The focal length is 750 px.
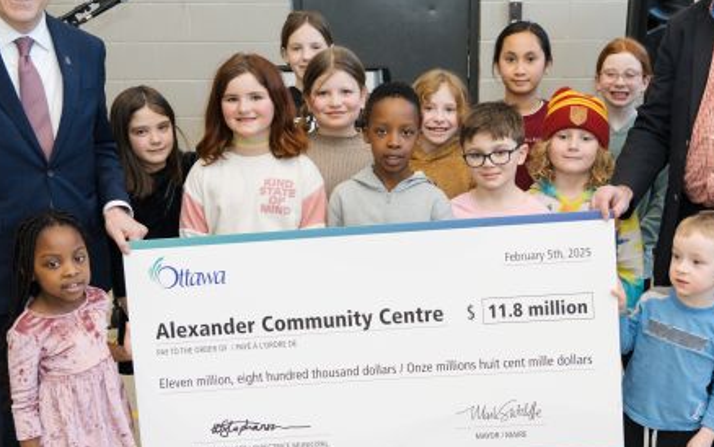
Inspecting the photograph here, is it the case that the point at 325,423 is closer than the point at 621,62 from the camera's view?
Yes

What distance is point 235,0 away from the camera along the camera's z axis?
4649 mm

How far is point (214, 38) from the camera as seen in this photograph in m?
4.72

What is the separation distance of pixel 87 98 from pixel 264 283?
689mm

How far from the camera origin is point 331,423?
6.43 feet

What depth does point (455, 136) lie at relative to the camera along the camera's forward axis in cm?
248

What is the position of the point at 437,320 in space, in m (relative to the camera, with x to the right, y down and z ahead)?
(0.21, 0.25, 1.90)

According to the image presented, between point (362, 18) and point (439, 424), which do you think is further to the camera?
point (362, 18)

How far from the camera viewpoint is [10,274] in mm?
1960

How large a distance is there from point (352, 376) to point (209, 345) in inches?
14.6

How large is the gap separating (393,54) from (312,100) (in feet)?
8.23

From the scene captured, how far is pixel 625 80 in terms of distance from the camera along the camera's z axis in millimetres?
2716

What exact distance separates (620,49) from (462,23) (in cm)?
200

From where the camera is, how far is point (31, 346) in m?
1.87

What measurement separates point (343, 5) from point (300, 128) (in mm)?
2633

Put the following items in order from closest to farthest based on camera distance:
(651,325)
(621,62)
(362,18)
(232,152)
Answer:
(651,325) → (232,152) → (621,62) → (362,18)

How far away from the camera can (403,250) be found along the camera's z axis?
188 cm

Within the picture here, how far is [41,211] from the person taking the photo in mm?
1948

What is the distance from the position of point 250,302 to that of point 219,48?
3.15m

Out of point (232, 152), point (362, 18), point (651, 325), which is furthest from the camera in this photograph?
point (362, 18)

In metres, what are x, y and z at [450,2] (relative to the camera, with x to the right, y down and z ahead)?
(0.58, -1.37, 4.61)

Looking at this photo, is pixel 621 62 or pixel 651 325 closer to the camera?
pixel 651 325

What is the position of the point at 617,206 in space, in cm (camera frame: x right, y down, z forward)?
(66, -4, 186)
